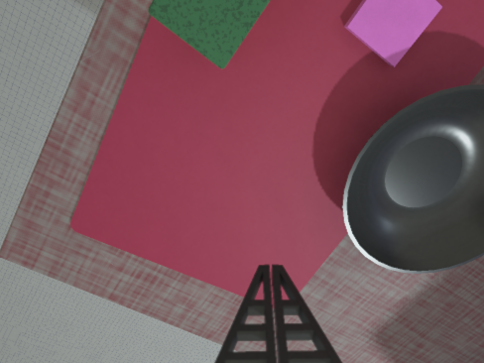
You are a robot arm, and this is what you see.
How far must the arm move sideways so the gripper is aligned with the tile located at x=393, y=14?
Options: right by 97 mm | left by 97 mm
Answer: right by 97 mm
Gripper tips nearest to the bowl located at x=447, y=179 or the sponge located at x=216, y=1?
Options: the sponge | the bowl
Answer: the sponge
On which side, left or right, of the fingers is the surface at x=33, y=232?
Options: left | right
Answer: left
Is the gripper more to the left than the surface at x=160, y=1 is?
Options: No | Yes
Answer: No
